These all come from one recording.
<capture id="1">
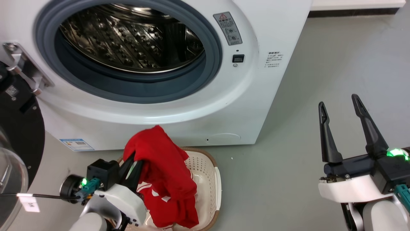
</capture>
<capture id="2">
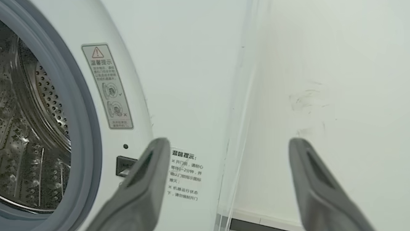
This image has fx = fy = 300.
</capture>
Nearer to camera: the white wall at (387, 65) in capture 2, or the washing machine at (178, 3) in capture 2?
The washing machine
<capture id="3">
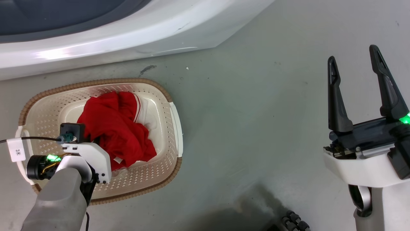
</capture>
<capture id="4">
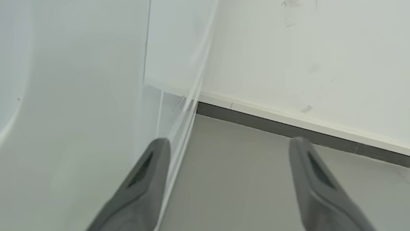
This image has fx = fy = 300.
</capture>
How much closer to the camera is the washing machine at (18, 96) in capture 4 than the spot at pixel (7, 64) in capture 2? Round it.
20 inches
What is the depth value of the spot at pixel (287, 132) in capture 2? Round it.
35 inches
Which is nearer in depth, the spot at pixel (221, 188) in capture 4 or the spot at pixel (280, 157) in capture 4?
The spot at pixel (221, 188) in capture 4
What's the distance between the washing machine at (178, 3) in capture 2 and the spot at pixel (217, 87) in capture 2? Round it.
3 inches
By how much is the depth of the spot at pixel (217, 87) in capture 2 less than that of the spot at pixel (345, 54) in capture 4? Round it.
21 inches
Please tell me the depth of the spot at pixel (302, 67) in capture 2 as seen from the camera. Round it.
33 inches
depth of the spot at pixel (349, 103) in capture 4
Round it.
33 inches
